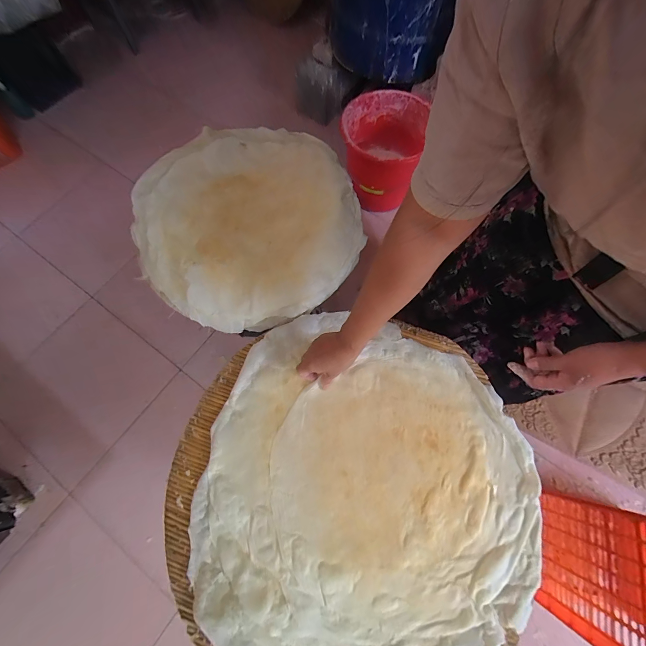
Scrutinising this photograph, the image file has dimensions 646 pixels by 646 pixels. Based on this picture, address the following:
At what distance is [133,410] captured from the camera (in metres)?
1.064

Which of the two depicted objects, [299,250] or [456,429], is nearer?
[456,429]

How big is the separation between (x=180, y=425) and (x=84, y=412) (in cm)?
30.6

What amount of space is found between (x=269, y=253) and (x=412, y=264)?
0.364 m

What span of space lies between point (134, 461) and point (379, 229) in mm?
1285

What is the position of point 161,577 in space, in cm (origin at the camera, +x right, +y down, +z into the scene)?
(-48.0, 75.8, 91.6)

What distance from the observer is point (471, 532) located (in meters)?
0.518

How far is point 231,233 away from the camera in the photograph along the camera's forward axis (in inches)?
27.22

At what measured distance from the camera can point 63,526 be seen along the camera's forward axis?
3.062 ft

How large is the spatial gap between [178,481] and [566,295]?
2.430ft

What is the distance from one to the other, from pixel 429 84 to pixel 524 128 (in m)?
1.246

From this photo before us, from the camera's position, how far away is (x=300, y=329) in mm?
646

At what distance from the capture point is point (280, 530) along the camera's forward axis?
518mm

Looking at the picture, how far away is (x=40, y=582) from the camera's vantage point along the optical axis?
0.873 metres

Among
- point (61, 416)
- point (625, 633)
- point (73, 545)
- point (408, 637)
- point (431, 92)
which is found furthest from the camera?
point (431, 92)

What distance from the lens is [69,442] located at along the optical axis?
3.277 ft

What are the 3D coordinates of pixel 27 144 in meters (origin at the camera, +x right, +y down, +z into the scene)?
(-1.235, -0.746, 1.286)

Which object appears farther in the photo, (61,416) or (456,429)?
(61,416)

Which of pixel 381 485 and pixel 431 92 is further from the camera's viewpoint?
pixel 431 92

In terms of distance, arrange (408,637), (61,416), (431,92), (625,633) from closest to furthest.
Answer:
(408,637) < (625,633) < (61,416) < (431,92)

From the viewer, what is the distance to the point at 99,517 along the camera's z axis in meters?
0.954

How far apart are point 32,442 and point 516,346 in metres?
1.410

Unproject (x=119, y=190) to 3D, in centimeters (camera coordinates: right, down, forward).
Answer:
(-98.7, -64.0, 149.1)
